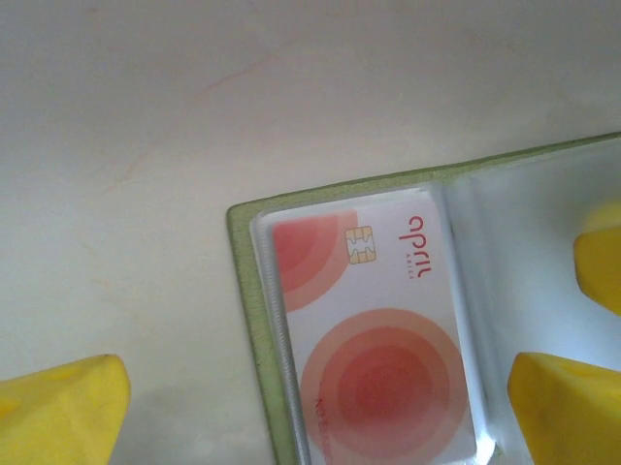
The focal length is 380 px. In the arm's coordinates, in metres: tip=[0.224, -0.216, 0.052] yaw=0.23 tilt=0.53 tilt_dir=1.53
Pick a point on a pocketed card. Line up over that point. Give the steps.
Pocketed card: at (363, 286)
Where the gripper would land: (304, 348)
Offset right in the picture ≈ 0.020 m
Offset up in the picture ≈ 0.018 m
Picture right, in the arm's axes = (cos(yaw), sin(yaw)) = (cos(0.23), sin(0.23)) = (0.974, 0.228)
Picture up, in the arm's axes = (-sin(yaw), cos(yaw)) = (-0.228, 0.974)
Move = offset right × picture right + offset up × picture up = 0.020 × (0.974, 0.228) + 0.018 × (-0.228, 0.974) = (0.015, 0.022) m
New position = tip + move = (0.224, -0.216) + (0.015, 0.022) = (0.239, -0.194) m
Length of the move = √(0.015² + 0.022²) = 0.027 m
Lined up to begin with (within 0.02 m)? 0.027 ≥ 0.02, so no
